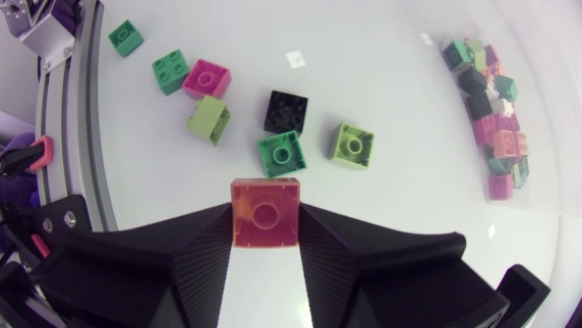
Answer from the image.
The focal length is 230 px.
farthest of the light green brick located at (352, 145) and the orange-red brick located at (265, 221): light green brick
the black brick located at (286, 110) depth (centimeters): 18.6
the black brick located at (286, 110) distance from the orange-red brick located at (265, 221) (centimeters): 11.1
